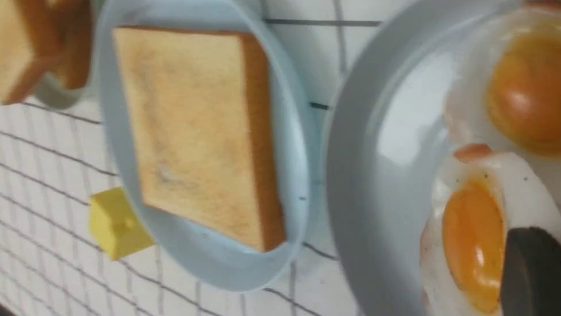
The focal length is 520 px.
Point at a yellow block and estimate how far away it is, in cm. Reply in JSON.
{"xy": [119, 233], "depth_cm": 36.2}
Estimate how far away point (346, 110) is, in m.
0.226
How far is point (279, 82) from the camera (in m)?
0.264
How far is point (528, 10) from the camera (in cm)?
17.4
